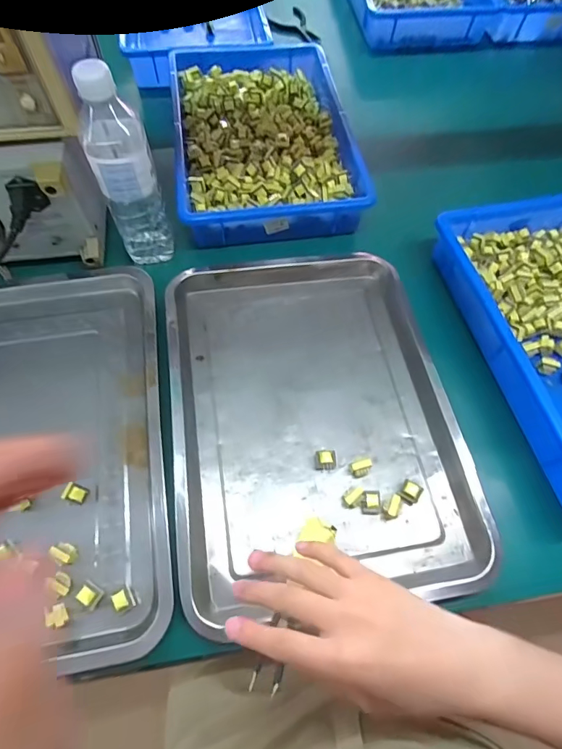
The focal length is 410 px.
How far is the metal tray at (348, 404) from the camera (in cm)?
42.4
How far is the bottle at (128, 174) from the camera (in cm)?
43.9
